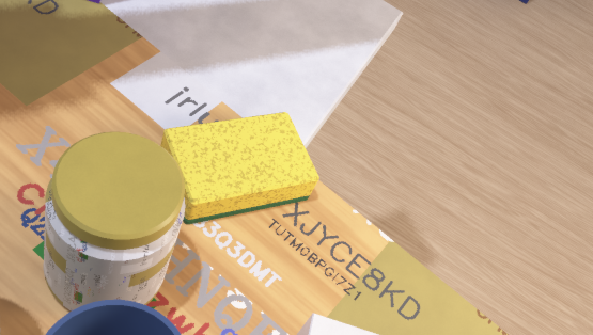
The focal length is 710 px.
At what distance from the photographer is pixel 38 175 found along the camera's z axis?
49.9 centimetres

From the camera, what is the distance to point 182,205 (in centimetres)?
41.6

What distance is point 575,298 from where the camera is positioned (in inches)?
60.26

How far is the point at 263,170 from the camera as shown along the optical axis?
1.706 feet

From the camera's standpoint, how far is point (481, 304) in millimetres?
1448

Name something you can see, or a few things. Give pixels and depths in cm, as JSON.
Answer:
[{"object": "sponge", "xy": [240, 165], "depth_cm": 51.6}]

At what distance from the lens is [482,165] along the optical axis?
1682 mm

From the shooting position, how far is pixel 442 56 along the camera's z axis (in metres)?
1.877

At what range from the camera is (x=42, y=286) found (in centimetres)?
45.4

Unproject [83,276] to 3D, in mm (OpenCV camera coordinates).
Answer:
(-121, 62, 403)
